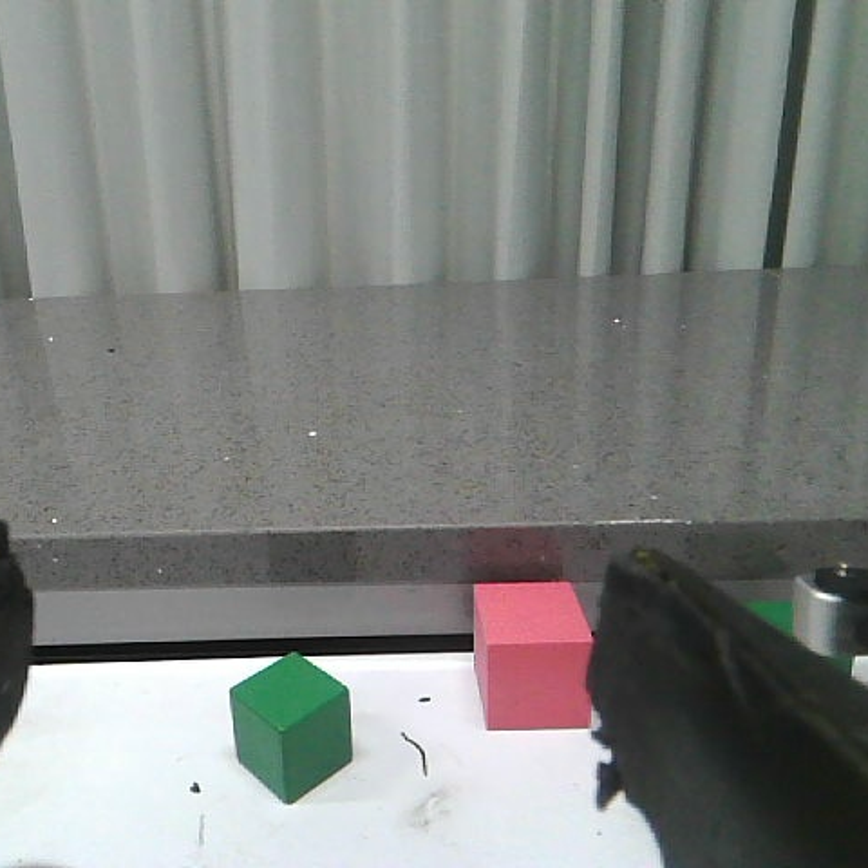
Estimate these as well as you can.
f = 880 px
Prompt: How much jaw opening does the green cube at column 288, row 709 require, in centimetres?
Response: It's about 7.3cm across.

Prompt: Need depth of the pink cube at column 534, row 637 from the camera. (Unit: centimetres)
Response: About 50.1cm from the camera.

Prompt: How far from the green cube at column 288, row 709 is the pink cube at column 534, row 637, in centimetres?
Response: Somewhere around 14.3cm.

